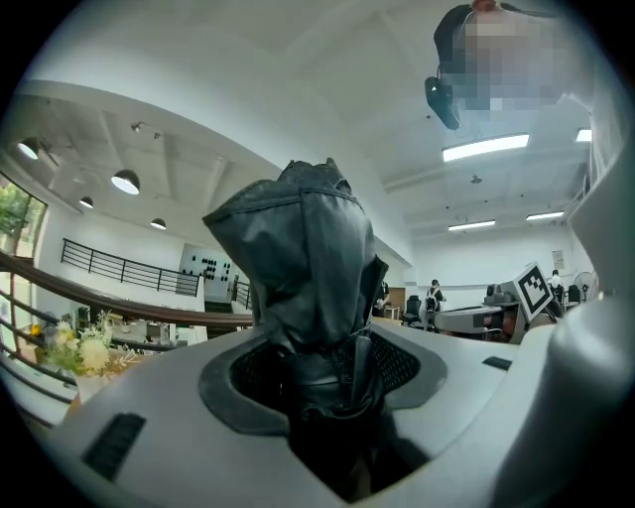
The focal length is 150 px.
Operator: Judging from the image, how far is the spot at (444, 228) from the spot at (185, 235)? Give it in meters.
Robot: Looks like 9.660 m.
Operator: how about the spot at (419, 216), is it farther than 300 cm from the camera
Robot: yes
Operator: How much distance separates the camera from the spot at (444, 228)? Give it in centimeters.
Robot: Its depth is about 423.7 cm.
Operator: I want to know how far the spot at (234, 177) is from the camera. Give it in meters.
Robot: Approximately 3.559 m.
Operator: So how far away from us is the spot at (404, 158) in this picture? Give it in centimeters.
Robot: Close to 244.9 cm.
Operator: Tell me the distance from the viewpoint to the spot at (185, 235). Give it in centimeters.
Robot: It's 480.7 cm away.
